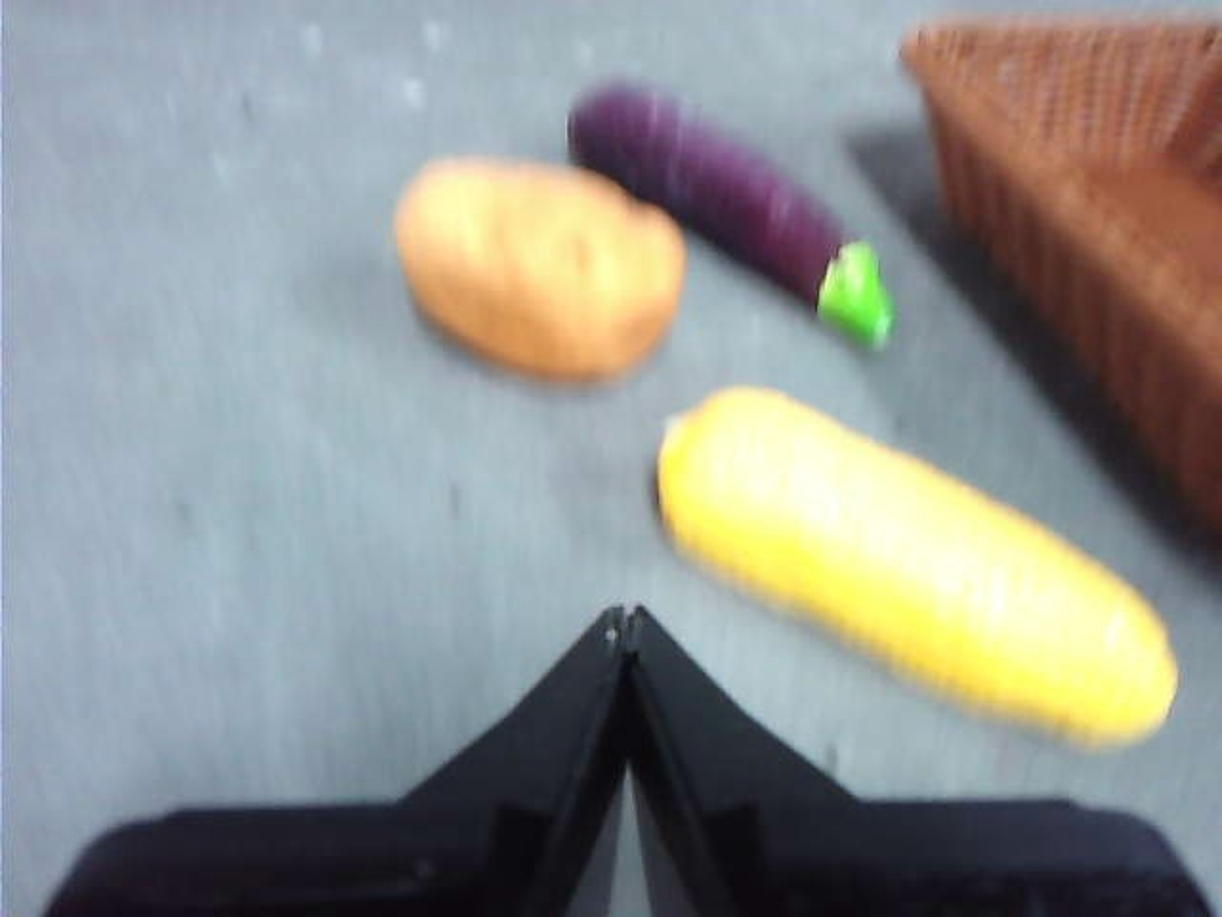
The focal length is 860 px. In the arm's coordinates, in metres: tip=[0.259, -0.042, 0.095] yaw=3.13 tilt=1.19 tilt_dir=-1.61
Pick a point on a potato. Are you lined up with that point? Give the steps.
Potato: pixel (541, 266)
Going straight down, the gripper lands at: (598, 862)
Offset right in the image ≈ -0.024 m
Offset up in the image ≈ 0.147 m
Image right, in the arm's axes = (cos(yaw), sin(yaw)) = (cos(3.13), sin(3.13)) = (-1.000, 0.012)
Image up, in the arm's axes = (-sin(yaw), cos(yaw)) = (-0.012, -1.000)
Move = offset right × image right + offset up × image up = -0.024 × (-1.000, 0.012) + 0.147 × (-0.012, -1.000) = (0.022, -0.147) m
Goal = tip + move = (0.259, -0.042) + (0.022, -0.147) = (0.281, -0.189) m
Length of the move = √(0.022² + (-0.147)²) = 0.149 m
Lined up (within 0.02 m)? 0.149 ≥ 0.02, so no
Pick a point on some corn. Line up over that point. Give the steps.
Corn: pixel (936, 577)
Going straight down, the gripper lands at: (598, 862)
Offset right in the image ≈ 0.076 m
Offset up in the image ≈ 0.053 m
Image right, in the arm's axes = (cos(yaw), sin(yaw)) = (cos(3.13), sin(3.13)) = (-1.000, 0.012)
Image up, in the arm's axes = (-sin(yaw), cos(yaw)) = (-0.012, -1.000)
Move = offset right × image right + offset up × image up = 0.076 × (-1.000, 0.012) + 0.053 × (-0.012, -1.000) = (-0.077, -0.052) m
Goal = tip + move = (0.259, -0.042) + (-0.077, -0.052) = (0.182, -0.094) m
Length of the move = √((-0.077)² + (-0.052)²) = 0.093 m
Lined up before moving (within 0.02 m)? 0.093 ≥ 0.02, so no
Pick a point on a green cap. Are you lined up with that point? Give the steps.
Green cap: pixel (854, 300)
Going straight down, the gripper lands at: (598, 862)
Offset right in the image ≈ 0.087 m
Offset up in the image ≈ 0.190 m
Image right, in the arm's axes = (cos(yaw), sin(yaw)) = (cos(3.13), sin(3.13)) = (-1.000, 0.012)
Image up, in the arm's axes = (-sin(yaw), cos(yaw)) = (-0.012, -1.000)
Move = offset right × image right + offset up × image up = 0.087 × (-1.000, 0.012) + 0.190 × (-0.012, -1.000) = (-0.089, -0.189) m
Goal = tip + move = (0.259, -0.042) + (-0.089, -0.189) = (0.170, -0.231) m
Length of the move = √((-0.089)² + (-0.189)²) = 0.209 m
Lined up (within 0.02 m)? 0.209 ≥ 0.02, so no
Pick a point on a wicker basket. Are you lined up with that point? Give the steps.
Wicker basket: pixel (1075, 128)
Going straight down, the gripper lands at: (598, 862)
Offset right in the image ≈ 0.214 m
Offset up in the image ≈ 0.328 m
Image right, in the arm's axes = (cos(yaw), sin(yaw)) = (cos(3.13), sin(3.13)) = (-1.000, 0.012)
Image up, in the arm's axes = (-sin(yaw), cos(yaw)) = (-0.012, -1.000)
Move = offset right × image right + offset up × image up = 0.214 × (-1.000, 0.012) + 0.328 × (-0.012, -1.000) = (-0.218, -0.325) m
Goal = tip + move = (0.259, -0.042) + (-0.218, -0.325) = (0.041, -0.367) m
Length of the move = √((-0.218)² + (-0.325)²) = 0.391 m
Lined up (within 0.02 m)? 0.391 ≥ 0.02, so no
